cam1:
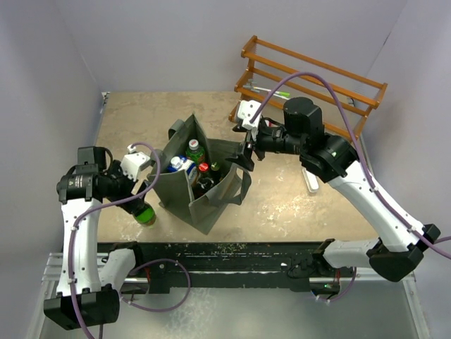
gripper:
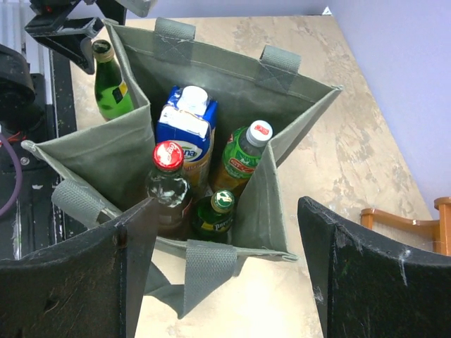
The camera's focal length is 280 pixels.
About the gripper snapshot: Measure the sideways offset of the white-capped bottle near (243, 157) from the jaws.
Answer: 1.9 cm right
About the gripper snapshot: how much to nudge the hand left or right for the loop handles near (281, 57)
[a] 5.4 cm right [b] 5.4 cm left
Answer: a
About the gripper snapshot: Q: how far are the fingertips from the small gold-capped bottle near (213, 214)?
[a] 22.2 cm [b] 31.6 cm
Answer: a
